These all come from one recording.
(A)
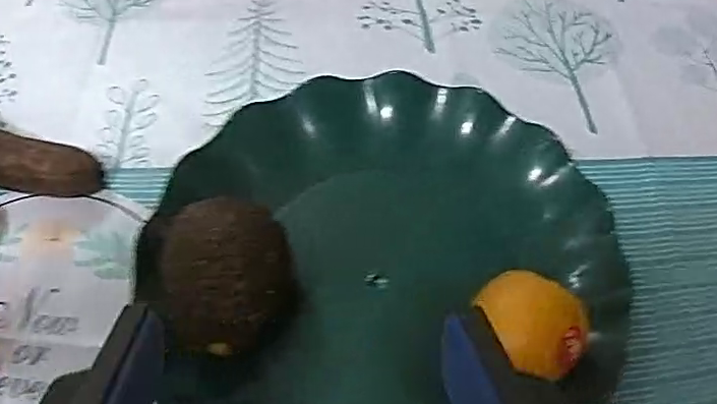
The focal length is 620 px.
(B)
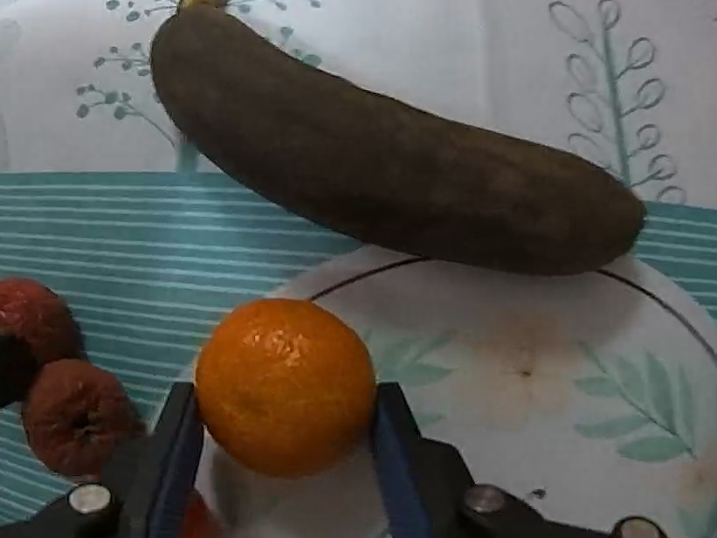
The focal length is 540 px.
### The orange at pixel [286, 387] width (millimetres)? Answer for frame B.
approx. 39 millimetres

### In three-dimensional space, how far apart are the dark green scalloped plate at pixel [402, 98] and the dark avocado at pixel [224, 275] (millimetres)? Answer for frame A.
approx. 150 millimetres

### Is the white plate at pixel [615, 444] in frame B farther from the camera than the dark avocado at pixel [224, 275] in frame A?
nope

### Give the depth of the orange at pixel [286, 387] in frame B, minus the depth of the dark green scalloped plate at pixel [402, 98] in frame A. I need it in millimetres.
-240 millimetres

